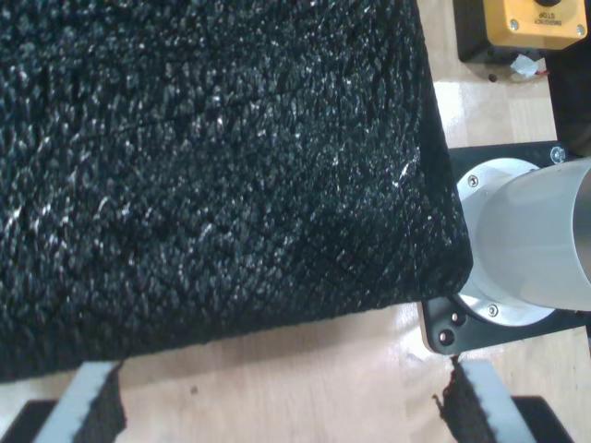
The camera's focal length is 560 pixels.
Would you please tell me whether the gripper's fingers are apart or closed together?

Apart (open)

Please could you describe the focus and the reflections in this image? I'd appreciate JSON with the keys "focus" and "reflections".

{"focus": "somewhat soft, with the gripper fingers at the bottom blurry", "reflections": "many small bright glints on the crinkled black surface"}

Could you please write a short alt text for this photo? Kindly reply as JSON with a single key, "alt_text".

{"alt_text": "Wrist-camera view of a shiny, crinkled black sheet on a pale wooden surface, beside a robot's round white base, with two gripper fingertips at the bottom edge."}

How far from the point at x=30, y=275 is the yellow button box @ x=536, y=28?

Just about 0.347 meters.

